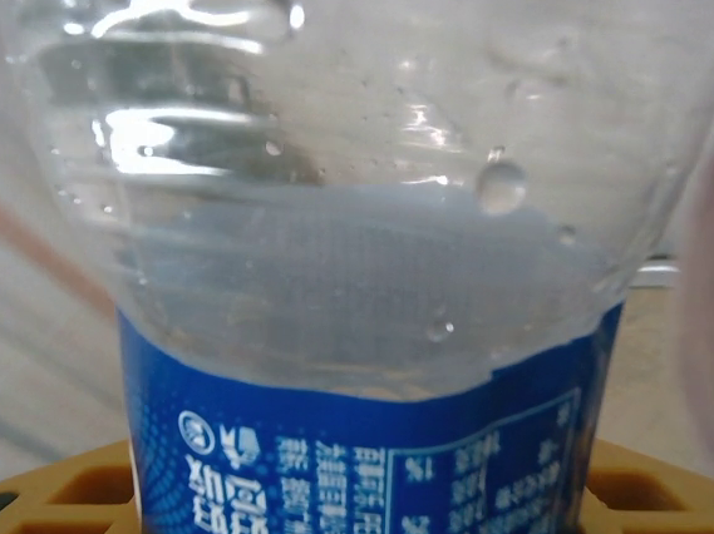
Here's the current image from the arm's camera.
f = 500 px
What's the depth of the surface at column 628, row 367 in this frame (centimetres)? 50.9 centimetres.
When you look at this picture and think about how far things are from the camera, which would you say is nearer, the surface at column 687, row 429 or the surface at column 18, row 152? The surface at column 687, row 429.
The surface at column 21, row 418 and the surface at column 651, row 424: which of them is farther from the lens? The surface at column 21, row 418.
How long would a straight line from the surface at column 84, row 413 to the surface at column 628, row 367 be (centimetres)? 78.9 centimetres.
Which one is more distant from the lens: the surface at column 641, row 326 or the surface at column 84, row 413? The surface at column 84, row 413.
